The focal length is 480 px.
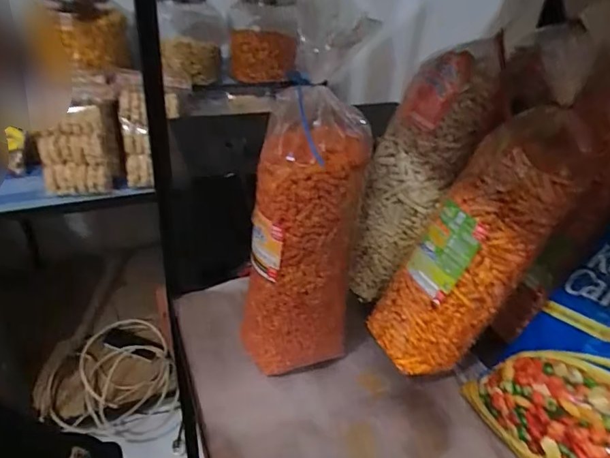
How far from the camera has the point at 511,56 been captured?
737mm

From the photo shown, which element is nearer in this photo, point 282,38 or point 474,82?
point 474,82

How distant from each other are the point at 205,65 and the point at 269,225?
92.6 cm

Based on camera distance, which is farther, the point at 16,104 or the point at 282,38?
the point at 282,38

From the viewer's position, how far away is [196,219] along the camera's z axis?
1070 millimetres

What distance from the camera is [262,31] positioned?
1.488 meters

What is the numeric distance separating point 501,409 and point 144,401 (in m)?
1.255

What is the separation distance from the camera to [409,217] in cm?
77.9

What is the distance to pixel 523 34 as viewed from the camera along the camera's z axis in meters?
0.706

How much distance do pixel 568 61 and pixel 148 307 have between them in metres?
1.466

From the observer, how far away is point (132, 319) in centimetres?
167.3

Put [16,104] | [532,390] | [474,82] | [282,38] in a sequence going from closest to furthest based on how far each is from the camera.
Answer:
[532,390] < [474,82] < [16,104] < [282,38]

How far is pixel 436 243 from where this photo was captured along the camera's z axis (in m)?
0.652

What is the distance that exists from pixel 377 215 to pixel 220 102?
0.786 metres

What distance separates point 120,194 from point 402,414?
2.679 feet

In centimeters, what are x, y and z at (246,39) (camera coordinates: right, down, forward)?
(-17.8, -57.8, 146.6)

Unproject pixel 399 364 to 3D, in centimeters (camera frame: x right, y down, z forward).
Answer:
(13.9, 19.8, 70.2)

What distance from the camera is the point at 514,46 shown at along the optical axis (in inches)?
28.48

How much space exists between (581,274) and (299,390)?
40.9 centimetres

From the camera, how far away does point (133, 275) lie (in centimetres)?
176.4

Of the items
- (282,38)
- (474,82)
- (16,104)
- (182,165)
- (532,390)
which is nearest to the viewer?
(532,390)

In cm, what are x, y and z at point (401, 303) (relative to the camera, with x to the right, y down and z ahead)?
(14.1, 10.9, 70.2)

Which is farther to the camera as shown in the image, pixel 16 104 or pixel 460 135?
pixel 16 104
